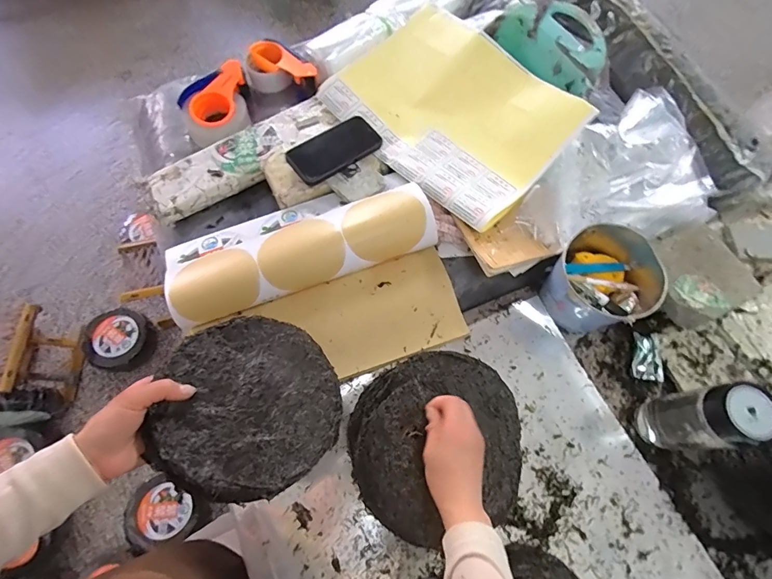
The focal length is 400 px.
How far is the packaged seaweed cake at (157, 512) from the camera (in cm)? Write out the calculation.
Edge pixels: (159, 474), (159, 543)
Real size ≈ 18.8 cm
Size in pixels = 543 − 474 = 69 px
Distance from the camera = focal length × real size / size in pixels = 400 × 18.8 / 69 = 109.0 cm
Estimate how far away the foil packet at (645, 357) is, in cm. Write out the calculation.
Edge pixels: (647, 335), (647, 381)
Real size ≈ 7.7 cm
Size in pixels = 381 − 335 = 46 px
Distance from the camera = focal length × real size / size in pixels = 400 × 7.7 / 46 = 67.0 cm
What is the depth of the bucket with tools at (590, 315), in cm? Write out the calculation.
Edge pixels: (540, 289), (667, 289)
Real size ≈ 20.8 cm
Size in pixels = 667 − 540 = 127 px
Distance from the camera = focal length × real size / size in pixels = 400 × 20.8 / 127 = 65.5 cm
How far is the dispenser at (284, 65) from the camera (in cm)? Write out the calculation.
Edge pixels: (244, 68), (317, 69)
Real size ≈ 14.6 cm
Size in pixels = √((317 − 244)² + (69 − 68)²) = 73 px
Distance from the camera = focal length × real size / size in pixels = 400 × 14.6 / 73 = 80.0 cm
